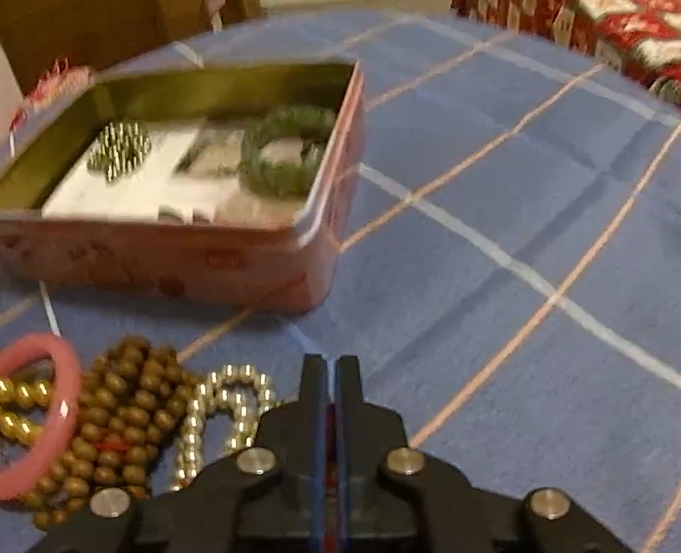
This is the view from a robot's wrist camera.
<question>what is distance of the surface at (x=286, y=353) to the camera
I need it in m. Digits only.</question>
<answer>0.184</answer>
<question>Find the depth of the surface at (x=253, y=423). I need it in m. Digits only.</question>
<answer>0.159</answer>
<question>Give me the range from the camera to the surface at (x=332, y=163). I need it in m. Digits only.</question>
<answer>0.197</answer>
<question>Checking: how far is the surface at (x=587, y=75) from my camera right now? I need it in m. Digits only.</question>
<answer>0.306</answer>
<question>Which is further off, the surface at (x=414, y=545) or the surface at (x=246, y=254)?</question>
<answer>surface at (x=246, y=254)</answer>
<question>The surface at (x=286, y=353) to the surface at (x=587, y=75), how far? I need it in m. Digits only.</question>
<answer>0.311</answer>
